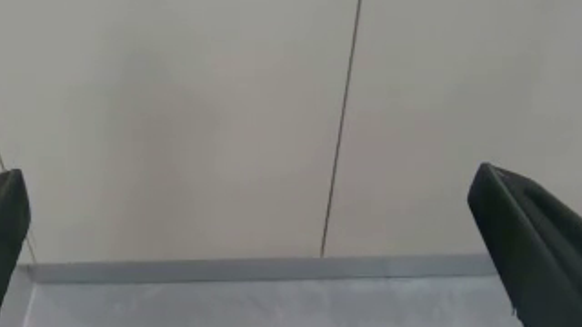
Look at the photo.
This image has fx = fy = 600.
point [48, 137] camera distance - 0.650 meters
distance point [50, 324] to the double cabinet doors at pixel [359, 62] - 0.571 meters
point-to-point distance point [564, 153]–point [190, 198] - 0.458 meters
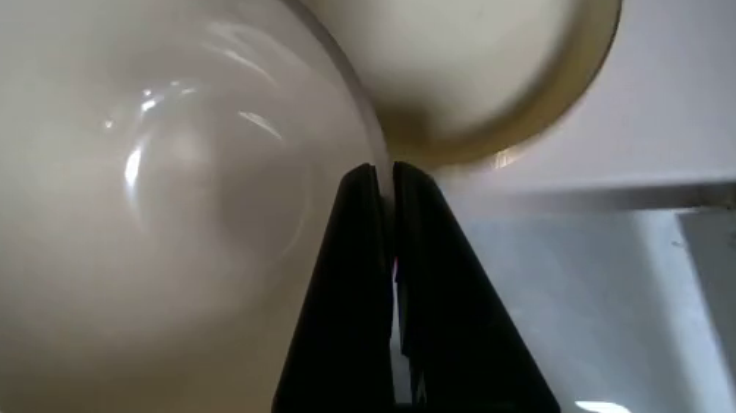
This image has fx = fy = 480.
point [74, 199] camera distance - 0.171 meters
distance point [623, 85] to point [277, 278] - 0.163 meters
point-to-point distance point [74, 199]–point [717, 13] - 0.264 meters
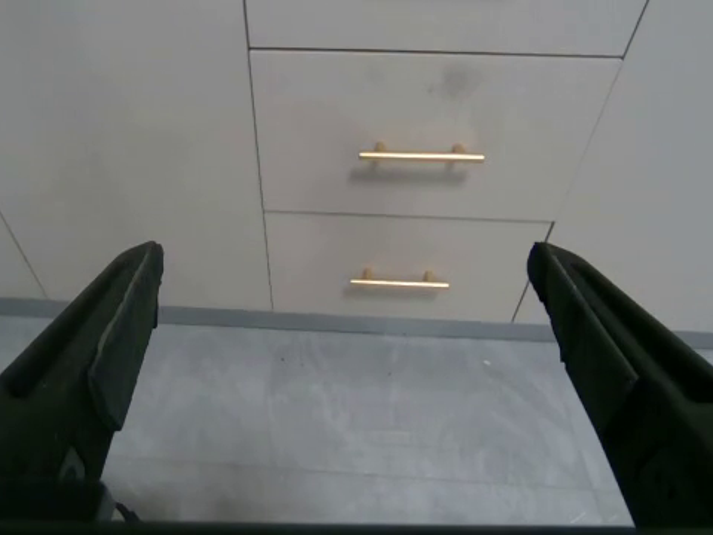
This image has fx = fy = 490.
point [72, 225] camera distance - 0.733 meters
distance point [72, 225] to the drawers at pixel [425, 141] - 0.556 meters
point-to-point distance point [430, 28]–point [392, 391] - 0.539 meters
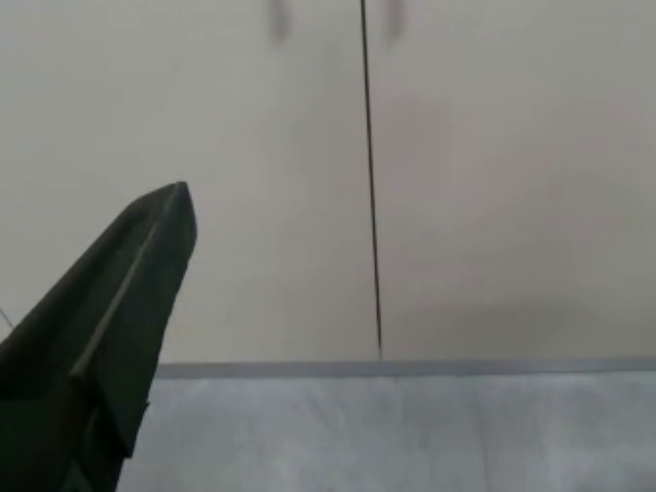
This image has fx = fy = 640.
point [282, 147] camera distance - 0.518 meters
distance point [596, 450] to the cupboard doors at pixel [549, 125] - 0.444 meters
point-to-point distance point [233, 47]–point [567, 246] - 0.348 meters
